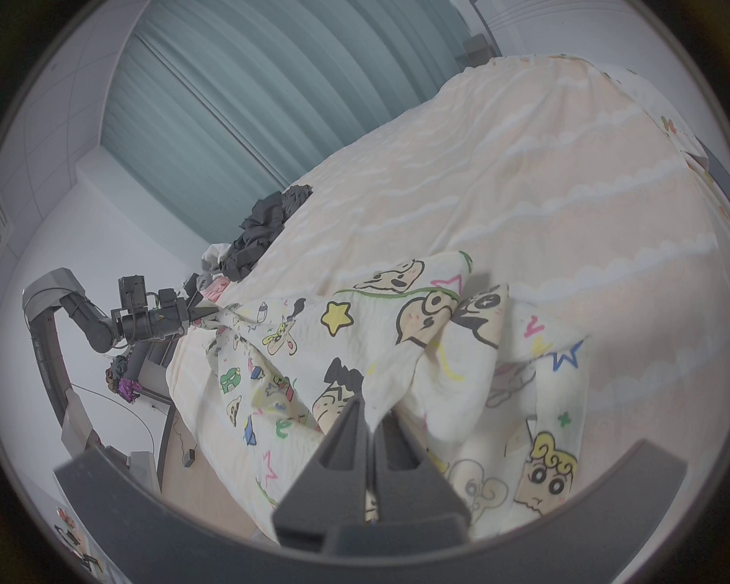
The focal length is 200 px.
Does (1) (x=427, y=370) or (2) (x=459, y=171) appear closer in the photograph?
(1) (x=427, y=370)

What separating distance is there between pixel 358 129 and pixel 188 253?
2473 millimetres

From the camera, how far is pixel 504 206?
151mm

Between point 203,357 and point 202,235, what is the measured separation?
2.52 metres

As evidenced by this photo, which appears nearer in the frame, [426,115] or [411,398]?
[411,398]

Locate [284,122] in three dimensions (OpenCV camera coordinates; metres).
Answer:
(-0.587, -1.242, 1.102)

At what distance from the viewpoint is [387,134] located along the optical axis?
2.100ft

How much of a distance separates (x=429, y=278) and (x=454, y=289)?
15mm

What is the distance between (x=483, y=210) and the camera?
0.541 feet

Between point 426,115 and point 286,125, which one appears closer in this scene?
point 426,115

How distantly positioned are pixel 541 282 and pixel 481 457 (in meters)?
0.12

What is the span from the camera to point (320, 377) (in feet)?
0.39

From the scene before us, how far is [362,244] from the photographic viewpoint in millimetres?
266

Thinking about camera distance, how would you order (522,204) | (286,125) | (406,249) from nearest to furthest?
1. (522,204)
2. (406,249)
3. (286,125)

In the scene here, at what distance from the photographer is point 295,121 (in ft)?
3.59

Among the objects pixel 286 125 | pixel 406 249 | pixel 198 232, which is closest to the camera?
pixel 406 249

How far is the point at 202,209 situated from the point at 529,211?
2.71m

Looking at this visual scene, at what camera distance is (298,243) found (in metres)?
0.42

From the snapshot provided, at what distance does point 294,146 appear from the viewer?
4.116 ft

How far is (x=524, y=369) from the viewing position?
94mm

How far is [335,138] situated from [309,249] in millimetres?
1331

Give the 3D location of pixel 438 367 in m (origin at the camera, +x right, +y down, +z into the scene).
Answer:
(0.029, 0.030, 0.073)

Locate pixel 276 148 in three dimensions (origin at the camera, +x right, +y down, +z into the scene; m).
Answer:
(-0.697, -1.142, 1.268)
